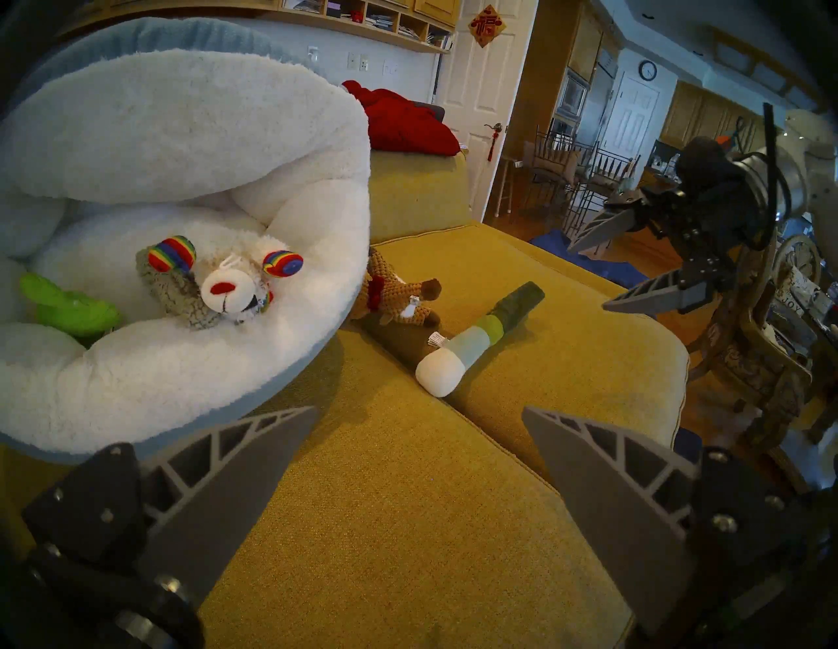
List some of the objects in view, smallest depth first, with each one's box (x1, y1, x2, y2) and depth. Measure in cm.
1. plush toy with rainbow ears: [136, 230, 303, 329], 23.3 cm
2. yellow sofa: [0, 152, 688, 649], 26.1 cm
3. green leek plush toy: [415, 282, 544, 398], 40.7 cm
4. brown plush toy: [349, 247, 441, 327], 46.7 cm
5. red cloth: [343, 80, 460, 156], 73.1 cm
6. red hanging door decoration: [469, 5, 506, 48], 201.8 cm
7. white door: [436, 0, 538, 221], 230.3 cm
8. wooden chair: [563, 145, 640, 237], 291.4 cm
9. wooden chair: [523, 130, 581, 212], 297.7 cm
10. microwave oven: [555, 68, 590, 120], 304.2 cm
11. round wall clock: [639, 60, 657, 81], 339.0 cm
12. white door: [600, 75, 659, 158], 370.3 cm

